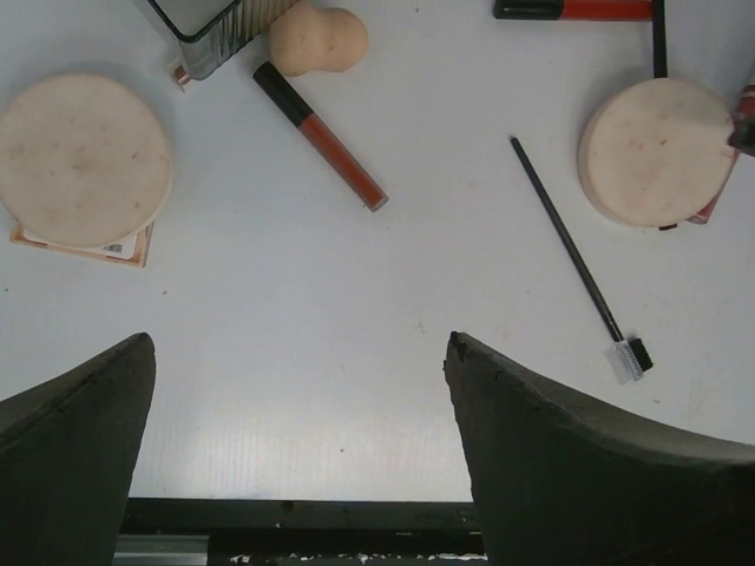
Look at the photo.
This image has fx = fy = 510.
[request] Would the NumPy slice img[:, :img.shape[1] // 2] include the round tan compact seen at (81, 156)?
[reply] yes
[request] In pixel coordinates, is x of the round tan compact minus x of the red lip tube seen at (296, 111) negative or positive?
[reply] negative
